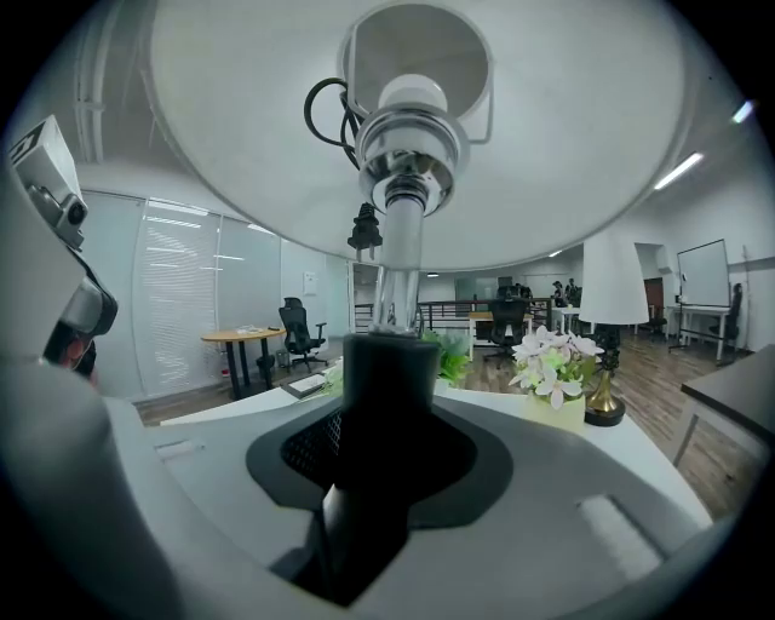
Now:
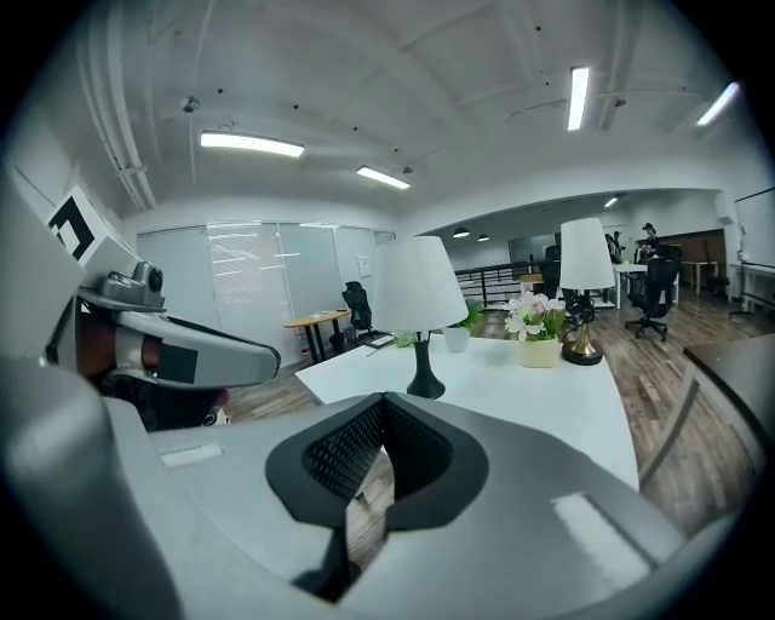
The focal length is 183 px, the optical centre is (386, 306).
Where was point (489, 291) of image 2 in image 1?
[434, 325]
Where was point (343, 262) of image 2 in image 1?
[286, 275]
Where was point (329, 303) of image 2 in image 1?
[261, 319]
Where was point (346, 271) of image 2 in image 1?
[289, 286]
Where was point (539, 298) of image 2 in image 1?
[564, 337]
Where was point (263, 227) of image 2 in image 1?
[208, 218]
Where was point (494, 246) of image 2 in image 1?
[442, 283]
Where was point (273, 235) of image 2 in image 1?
[214, 230]
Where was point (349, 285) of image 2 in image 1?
[288, 300]
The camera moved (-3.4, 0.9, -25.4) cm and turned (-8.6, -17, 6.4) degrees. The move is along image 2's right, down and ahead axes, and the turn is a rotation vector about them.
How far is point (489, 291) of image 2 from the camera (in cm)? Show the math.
Match in image 1: (434, 325)
Lens distortion: too large to triangulate
Depth by eye ≈ 383.3 cm
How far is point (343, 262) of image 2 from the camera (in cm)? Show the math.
Match in image 1: (286, 275)
Lens distortion: small
With the camera's turn undone = (286, 275) rotated by (8.6, 17, -6.4) degrees = (342, 258)
Disparity in y = 258 - 262 = -4 px, too small to triangulate
Depth by eye ≈ 347.6 cm
